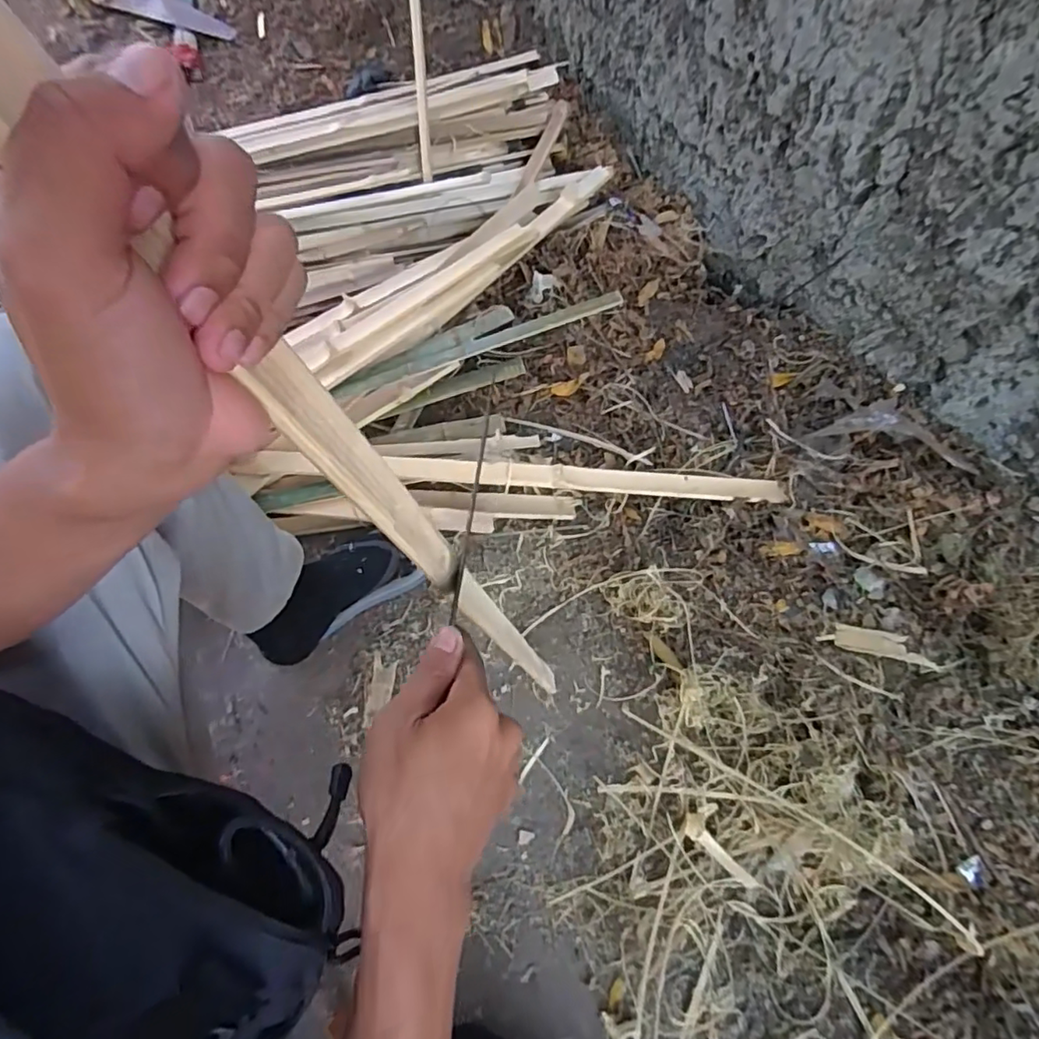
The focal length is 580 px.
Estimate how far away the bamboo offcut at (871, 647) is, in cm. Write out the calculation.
Opposite edges: (816, 638), (942, 667)
True size ≈ 15.6 cm
Apparent size = √((942 - 816)² + (667 - 638)²) = 129 px
Depth = focal length · true size / apparent size = 580 · 15.6 / 129 = 70.1 cm
